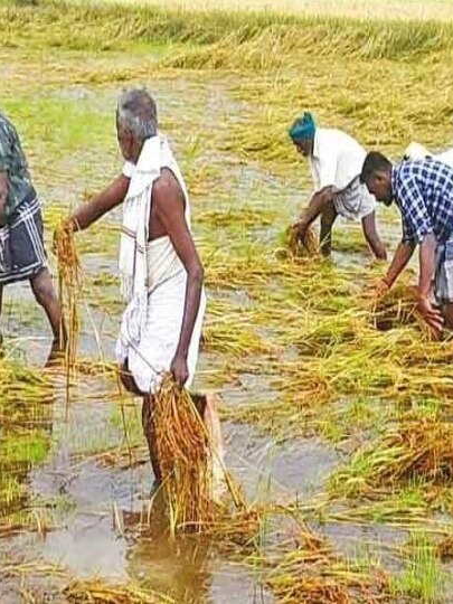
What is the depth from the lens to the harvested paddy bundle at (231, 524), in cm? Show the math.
Edge pixels: (206, 527), (263, 527)
Real size parallel to the image plane ≈ 19.6 cm
Apparent size = 263 - 206 = 57 px
Focal length ≈ 1360 px
Depth = focal length * real size / apparent size = 1360 * 19.6 / 57 = 467.6 cm
